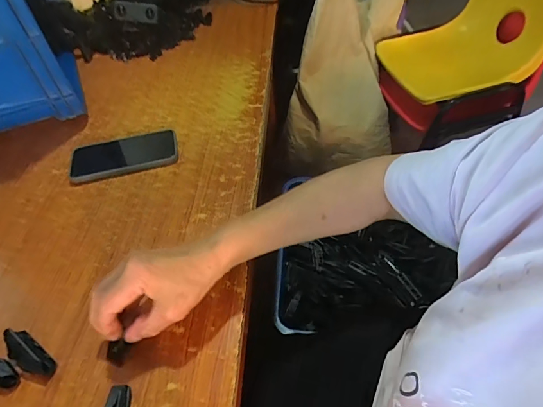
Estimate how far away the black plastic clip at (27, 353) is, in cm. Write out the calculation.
Edges: (4, 331), (52, 376)
True span across the view ≈ 6.8 cm
Apparent span = √((52 − 4)² + (376 − 331)²) = 66 px
Focal length ≈ 370 px
Depth = focal length × true span ÷ apparent span = 370 × 6.8 ÷ 66 = 38.1 cm
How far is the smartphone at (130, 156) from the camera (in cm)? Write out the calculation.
Edges: (70, 168), (177, 145)
True span across the view ≈ 17.3 cm
Apparent span = √((177 − 70)² + (168 − 145)²) = 109 px
Depth = focal length × true span ÷ apparent span = 370 × 17.3 ÷ 109 = 58.7 cm
